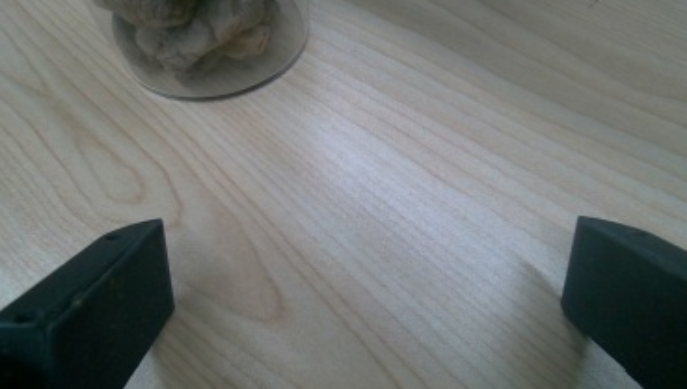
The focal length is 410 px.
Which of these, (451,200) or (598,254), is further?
(451,200)

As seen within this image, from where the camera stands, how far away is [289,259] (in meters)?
0.09

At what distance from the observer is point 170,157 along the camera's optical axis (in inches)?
4.16

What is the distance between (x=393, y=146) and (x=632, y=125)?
0.221ft

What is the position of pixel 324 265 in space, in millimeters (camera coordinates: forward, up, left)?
(93, -16, 4)

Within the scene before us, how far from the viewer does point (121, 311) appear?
0.200 feet

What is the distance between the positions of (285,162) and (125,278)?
5.2 cm

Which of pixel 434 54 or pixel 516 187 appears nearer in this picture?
pixel 516 187

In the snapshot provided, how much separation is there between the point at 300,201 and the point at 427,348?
0.145 ft

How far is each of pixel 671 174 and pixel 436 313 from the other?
7.4cm

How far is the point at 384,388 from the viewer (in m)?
0.08

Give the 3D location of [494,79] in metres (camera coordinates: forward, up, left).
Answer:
(0.123, 0.034, -0.045)

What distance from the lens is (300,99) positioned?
0.382 feet

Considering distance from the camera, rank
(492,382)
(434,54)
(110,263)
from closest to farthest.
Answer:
(110,263) < (492,382) < (434,54)

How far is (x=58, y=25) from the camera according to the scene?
5.10 inches

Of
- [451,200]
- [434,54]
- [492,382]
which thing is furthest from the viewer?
[434,54]

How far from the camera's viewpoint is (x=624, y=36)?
0.438 ft

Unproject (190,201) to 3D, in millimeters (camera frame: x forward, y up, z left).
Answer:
(99, -2, 38)

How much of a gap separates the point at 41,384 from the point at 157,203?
5.6cm

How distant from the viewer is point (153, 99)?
11.5 centimetres

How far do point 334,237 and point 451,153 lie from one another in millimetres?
39

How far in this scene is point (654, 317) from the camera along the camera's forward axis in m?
0.06
